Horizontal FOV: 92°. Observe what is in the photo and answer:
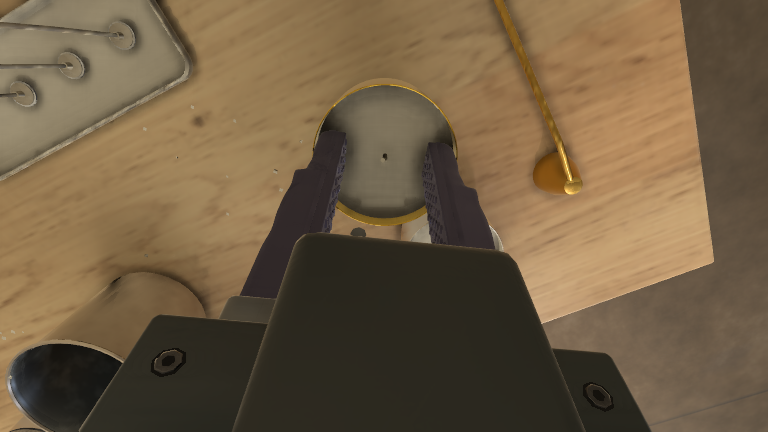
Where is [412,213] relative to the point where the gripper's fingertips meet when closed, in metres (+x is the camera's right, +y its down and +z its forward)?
(0.013, 0.027, 0.012)

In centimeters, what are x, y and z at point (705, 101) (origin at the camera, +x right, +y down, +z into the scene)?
(89.4, -31.9, 103.1)

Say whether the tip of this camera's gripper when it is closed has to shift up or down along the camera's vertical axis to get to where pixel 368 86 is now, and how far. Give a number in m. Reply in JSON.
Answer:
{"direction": "up", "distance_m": 0.024}

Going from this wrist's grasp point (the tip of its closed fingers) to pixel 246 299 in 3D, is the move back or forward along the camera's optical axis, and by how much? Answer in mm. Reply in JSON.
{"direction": "back", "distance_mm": 90}

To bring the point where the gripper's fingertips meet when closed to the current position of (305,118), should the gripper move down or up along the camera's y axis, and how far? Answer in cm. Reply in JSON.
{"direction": "up", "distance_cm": 3.5}

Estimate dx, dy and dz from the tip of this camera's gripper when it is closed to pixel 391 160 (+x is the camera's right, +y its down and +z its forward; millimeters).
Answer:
(3, 2, 3)

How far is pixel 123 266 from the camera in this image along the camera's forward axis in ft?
0.920

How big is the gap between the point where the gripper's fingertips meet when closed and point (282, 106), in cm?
10.4

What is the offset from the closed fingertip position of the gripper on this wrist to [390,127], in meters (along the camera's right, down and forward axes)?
(0.002, -0.011, -0.003)

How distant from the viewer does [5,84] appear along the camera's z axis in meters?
0.228

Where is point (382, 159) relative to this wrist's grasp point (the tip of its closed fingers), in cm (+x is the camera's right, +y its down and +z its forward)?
(-0.1, 0.3, -0.6)

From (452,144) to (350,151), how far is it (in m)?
0.046

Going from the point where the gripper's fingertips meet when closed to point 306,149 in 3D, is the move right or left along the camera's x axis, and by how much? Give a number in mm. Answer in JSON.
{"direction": "left", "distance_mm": 52}

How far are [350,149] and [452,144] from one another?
4.6 cm

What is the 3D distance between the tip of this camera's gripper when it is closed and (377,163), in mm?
6

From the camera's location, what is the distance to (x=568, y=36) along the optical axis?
222 mm

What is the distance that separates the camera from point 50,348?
0.244 m

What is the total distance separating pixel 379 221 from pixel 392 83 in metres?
0.062

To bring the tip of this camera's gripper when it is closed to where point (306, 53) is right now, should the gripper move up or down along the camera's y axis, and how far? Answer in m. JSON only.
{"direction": "up", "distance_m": 0.070}

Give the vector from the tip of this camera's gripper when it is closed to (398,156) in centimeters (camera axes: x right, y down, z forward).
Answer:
(0.6, 0.1, 0.3)
